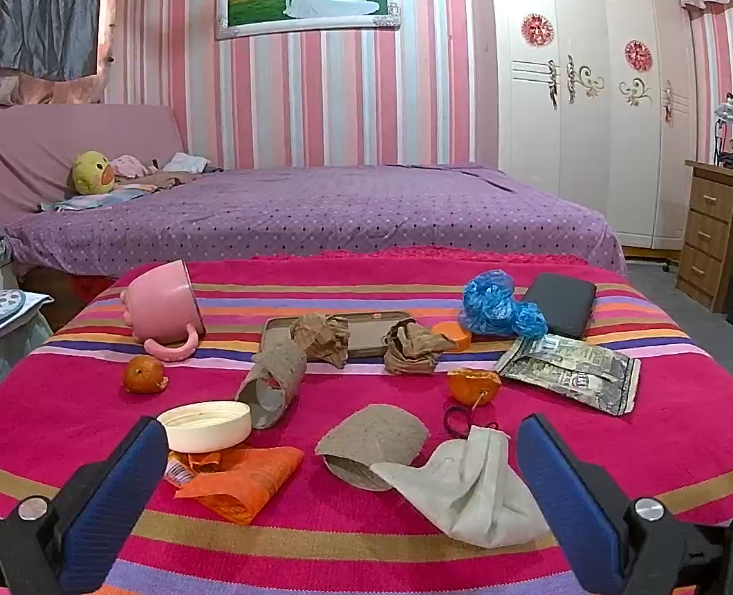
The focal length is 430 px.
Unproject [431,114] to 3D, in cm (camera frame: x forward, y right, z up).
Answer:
(281.2, 47.0, 129.2)

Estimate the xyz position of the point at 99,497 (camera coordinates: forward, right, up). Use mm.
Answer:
(68, -54, -41)

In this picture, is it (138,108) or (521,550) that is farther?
(138,108)

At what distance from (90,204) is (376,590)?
176.9 centimetres

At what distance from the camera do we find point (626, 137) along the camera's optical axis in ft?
7.300

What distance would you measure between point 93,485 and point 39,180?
1.975 m

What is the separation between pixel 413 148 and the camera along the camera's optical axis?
2903 mm

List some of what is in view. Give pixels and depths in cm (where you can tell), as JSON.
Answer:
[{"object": "white lid", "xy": [205, 425], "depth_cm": 22.6}, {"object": "grey cloth mask", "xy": [471, 490], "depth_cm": 19.3}, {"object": "silver foil packet", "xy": [572, 373], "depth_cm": 32.4}, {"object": "flattened cardboard tube", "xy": [375, 442], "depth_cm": 23.2}, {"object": "black case", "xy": [561, 304], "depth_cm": 43.3}, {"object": "tray", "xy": [375, 335]}]

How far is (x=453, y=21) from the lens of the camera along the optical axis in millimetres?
2544

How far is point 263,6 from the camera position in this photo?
98.35 inches

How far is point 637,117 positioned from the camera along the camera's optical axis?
2173 mm

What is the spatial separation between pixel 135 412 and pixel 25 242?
1.330 m

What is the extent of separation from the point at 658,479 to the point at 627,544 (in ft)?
0.725

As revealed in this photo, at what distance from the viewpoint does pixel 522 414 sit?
0.951 ft

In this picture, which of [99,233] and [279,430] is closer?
[279,430]

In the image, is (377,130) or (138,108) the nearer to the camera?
(138,108)

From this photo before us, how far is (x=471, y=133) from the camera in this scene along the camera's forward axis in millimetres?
2847

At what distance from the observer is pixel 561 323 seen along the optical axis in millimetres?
397
